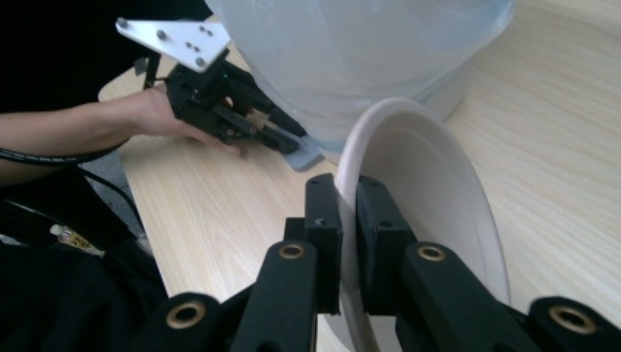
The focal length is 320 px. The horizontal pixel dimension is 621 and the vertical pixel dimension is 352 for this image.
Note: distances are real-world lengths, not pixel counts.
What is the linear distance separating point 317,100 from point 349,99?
2.2cm

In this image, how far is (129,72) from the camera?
1.783ft

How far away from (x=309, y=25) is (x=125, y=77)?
0.503 metres

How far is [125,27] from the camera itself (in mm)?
242

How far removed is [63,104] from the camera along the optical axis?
3.596ft

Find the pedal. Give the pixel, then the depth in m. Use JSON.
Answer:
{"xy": [308, 157], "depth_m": 0.333}

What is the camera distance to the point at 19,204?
462 mm

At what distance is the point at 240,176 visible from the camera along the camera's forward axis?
358 millimetres

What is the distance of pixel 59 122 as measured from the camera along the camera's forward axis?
1.122 feet

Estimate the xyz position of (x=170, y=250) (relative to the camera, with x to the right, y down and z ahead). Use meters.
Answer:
(-0.146, 0.077, 0.331)

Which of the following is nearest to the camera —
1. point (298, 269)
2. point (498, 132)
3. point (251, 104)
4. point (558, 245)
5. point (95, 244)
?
point (298, 269)

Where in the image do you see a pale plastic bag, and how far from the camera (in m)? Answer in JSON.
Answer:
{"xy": [352, 44], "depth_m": 0.172}

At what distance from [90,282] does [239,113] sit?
0.857ft

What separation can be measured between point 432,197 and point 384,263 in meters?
0.118

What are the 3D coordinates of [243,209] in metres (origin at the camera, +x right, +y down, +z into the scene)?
(-0.069, 0.035, 0.334)

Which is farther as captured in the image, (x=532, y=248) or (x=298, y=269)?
(x=532, y=248)

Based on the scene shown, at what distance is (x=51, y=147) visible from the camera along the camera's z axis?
0.354 metres

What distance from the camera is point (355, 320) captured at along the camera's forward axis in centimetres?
8.2

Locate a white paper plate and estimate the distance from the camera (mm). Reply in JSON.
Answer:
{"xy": [431, 182], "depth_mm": 179}

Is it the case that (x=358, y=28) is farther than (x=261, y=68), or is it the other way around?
(x=261, y=68)
